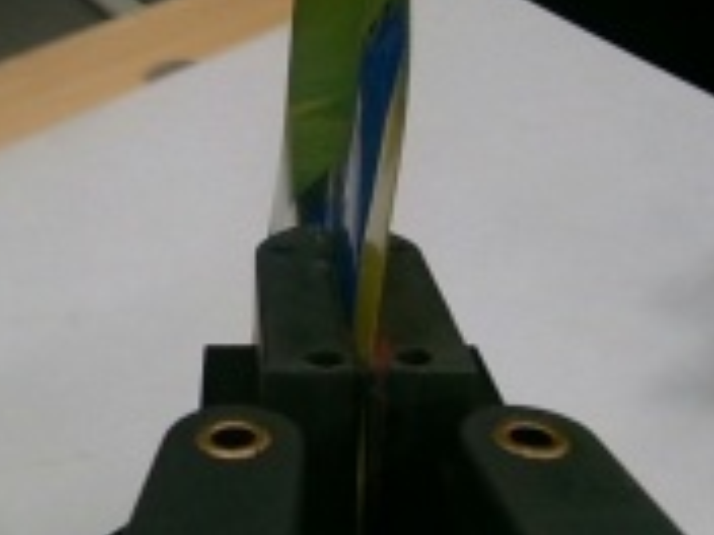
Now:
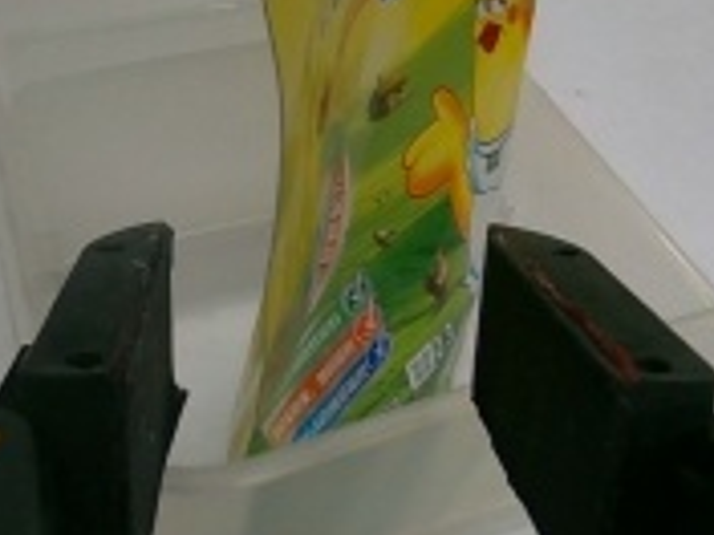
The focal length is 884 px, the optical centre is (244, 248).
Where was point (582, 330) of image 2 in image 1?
on the gripper
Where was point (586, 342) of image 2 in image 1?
on the gripper
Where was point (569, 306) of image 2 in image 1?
on the gripper
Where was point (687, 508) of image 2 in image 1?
on the gripper
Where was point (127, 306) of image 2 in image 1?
on the gripper
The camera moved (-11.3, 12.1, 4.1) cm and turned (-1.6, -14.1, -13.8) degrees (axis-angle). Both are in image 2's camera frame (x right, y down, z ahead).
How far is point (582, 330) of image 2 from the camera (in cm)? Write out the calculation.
In image 1: it moves with the camera, so can't triangulate
Depth by eye ≈ 8.1 cm
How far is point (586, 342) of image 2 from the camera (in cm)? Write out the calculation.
In image 1: it moves with the camera, so can't triangulate
Depth by eye ≈ 7.9 cm
